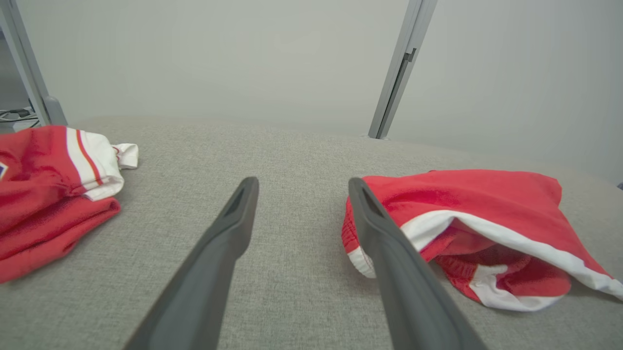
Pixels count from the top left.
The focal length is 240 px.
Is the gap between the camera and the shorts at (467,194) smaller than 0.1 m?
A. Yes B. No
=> B
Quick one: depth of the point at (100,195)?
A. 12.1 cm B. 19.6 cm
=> B
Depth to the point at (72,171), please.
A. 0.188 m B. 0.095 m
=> A
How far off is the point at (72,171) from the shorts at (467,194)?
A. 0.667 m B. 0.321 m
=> B
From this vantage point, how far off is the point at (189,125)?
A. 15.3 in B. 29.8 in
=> A
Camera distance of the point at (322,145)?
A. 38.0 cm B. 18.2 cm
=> A
